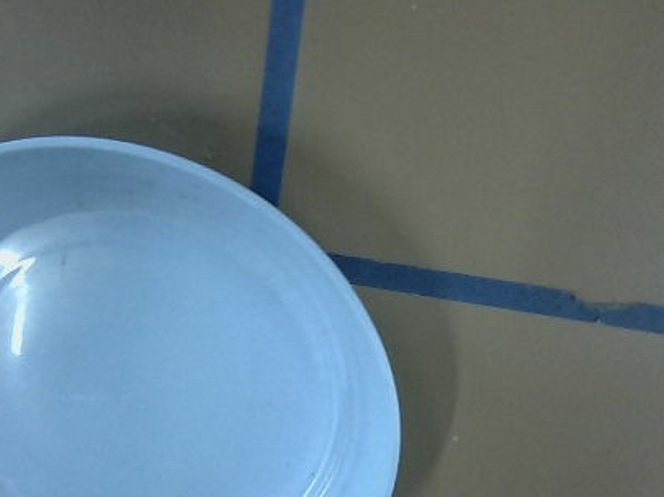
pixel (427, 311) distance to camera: 26 cm
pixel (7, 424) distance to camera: 28 cm
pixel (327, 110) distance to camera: 24 cm
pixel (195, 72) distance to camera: 24 cm
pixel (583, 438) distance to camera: 27 cm
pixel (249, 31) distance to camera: 23 cm
